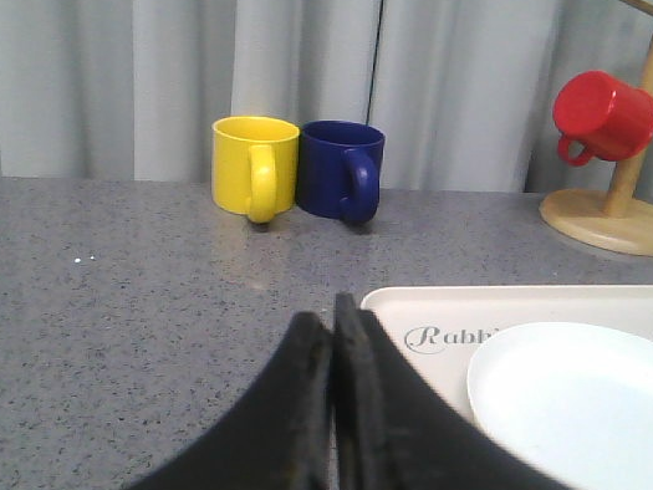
Is the spot at [462, 116] or the spot at [149, 453] the nearer one? Tell me briefly.
Answer: The spot at [149, 453], it seems.
Checking: how far is the spot at [87, 423] from my camera right now? [millimeters] Tell me briefly.
Answer: That's 347 millimeters.
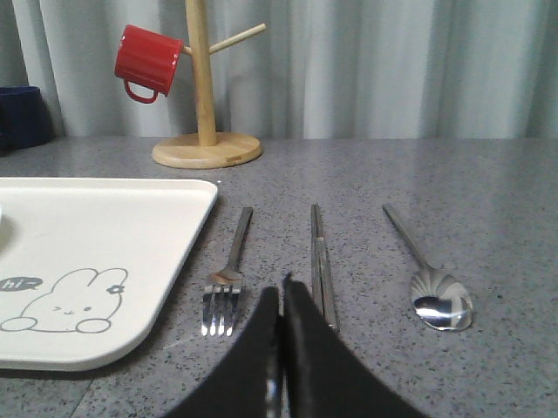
Is the spot at [433, 237] or the spot at [229, 342] the nearer one? Tell me briefly.
Answer: The spot at [229, 342], it seems.
Checking: how far is the spot at [159, 285] from my camera right now? [millimeters] Tell me briefly.
Answer: That's 300 millimeters.
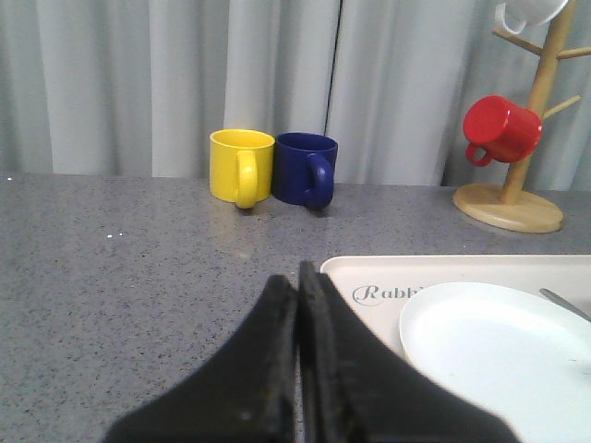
Is the spot at [261, 137] or the spot at [327, 415] the nearer one? Tell me briefly.
Answer: The spot at [327, 415], it seems.
Checking: how far is the spot at [546, 417] from my camera right now? [millimeters] Tell me briefly.
Answer: That's 323 millimeters.
